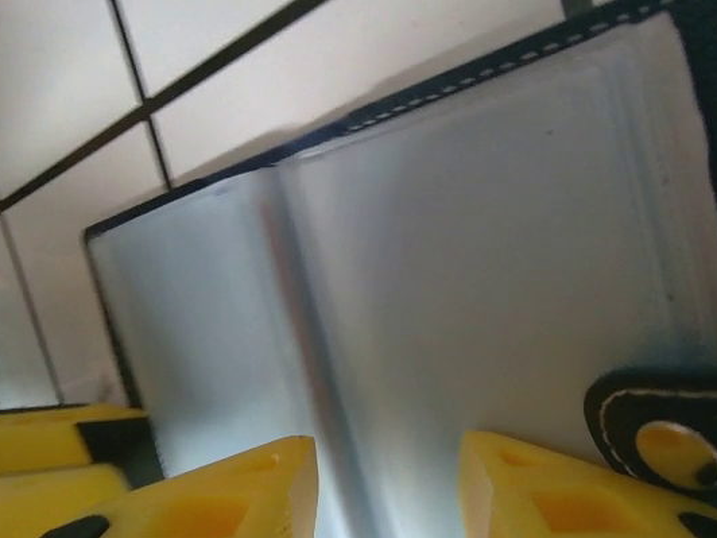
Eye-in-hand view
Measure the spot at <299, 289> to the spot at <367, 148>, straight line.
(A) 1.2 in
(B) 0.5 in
(A)

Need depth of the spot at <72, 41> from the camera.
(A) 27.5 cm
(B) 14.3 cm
(B)

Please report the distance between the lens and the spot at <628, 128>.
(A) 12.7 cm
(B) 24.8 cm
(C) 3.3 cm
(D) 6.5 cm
(D)

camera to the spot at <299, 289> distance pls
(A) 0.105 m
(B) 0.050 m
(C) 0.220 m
(A)

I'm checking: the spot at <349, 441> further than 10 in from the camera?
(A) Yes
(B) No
(B)

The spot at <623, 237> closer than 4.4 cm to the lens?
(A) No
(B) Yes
(A)

